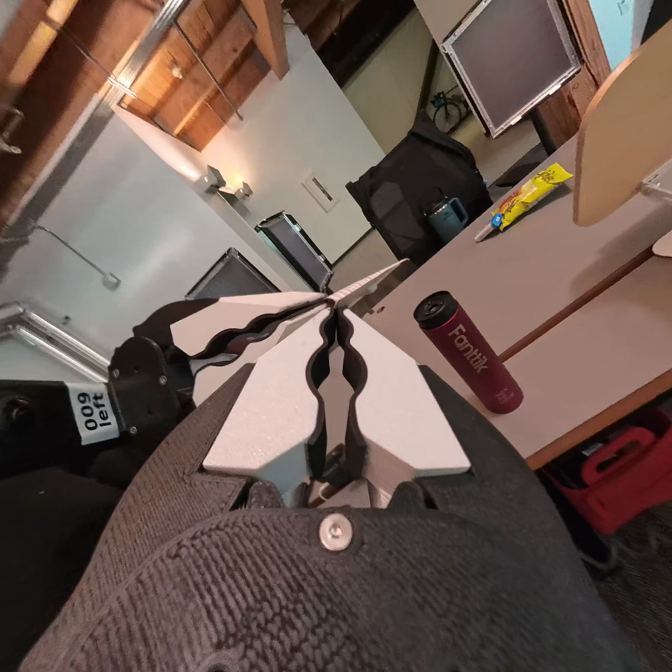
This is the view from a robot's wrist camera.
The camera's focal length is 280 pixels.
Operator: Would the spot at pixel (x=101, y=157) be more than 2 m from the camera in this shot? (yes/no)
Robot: yes
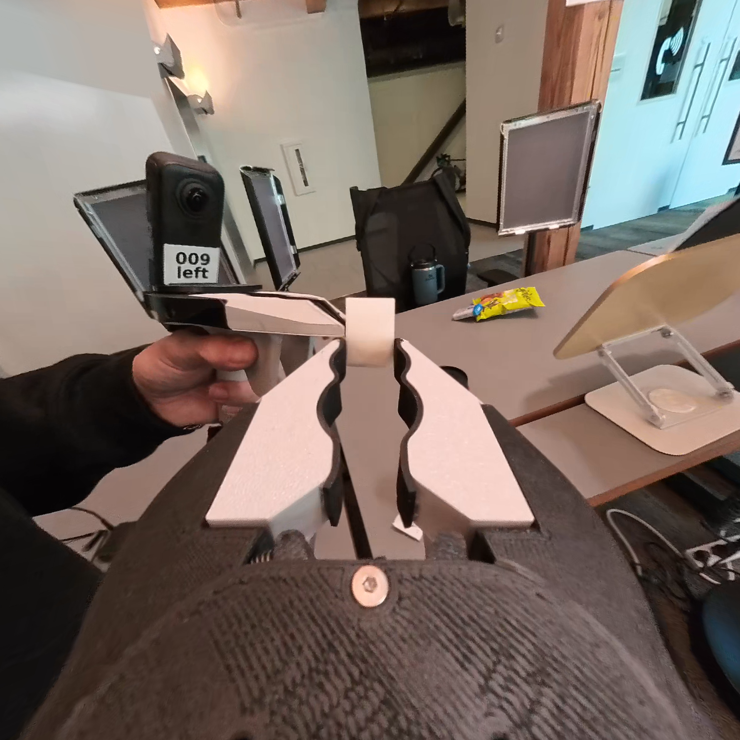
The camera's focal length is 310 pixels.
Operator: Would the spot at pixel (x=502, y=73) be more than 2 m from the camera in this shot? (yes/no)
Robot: yes
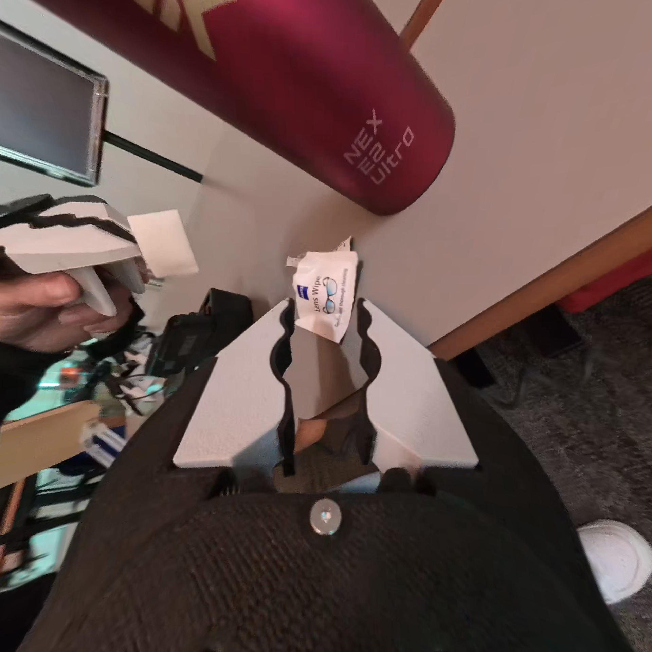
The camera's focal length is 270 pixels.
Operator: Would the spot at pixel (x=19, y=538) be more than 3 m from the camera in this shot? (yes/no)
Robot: no
